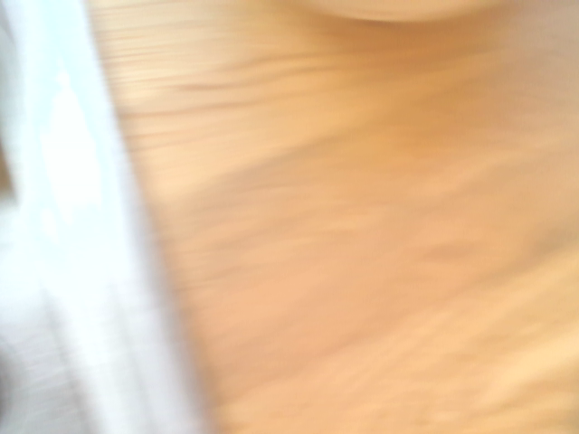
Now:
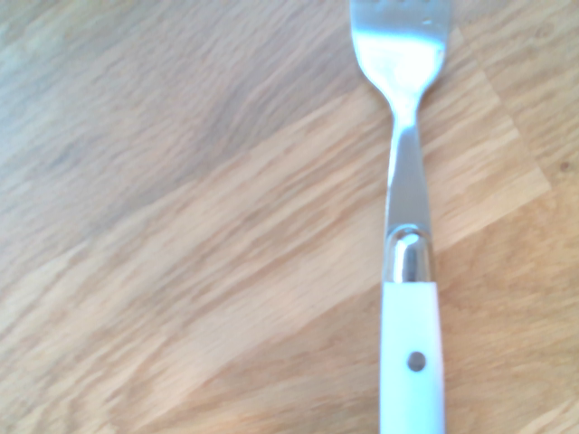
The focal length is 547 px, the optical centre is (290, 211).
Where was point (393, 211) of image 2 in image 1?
out of view
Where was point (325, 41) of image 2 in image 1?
out of view
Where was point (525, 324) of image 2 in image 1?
out of view
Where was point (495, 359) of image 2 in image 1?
out of view
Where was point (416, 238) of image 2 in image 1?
out of view
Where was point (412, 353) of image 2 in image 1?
out of view
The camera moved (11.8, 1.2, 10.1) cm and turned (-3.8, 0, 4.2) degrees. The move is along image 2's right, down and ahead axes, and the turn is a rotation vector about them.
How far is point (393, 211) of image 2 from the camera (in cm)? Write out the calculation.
Match in image 1: out of view, so can't triangulate
Estimated depth ~ 13.1 cm
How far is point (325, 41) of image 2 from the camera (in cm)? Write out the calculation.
Match in image 1: out of view, so can't triangulate
Estimated depth ~ 13.5 cm
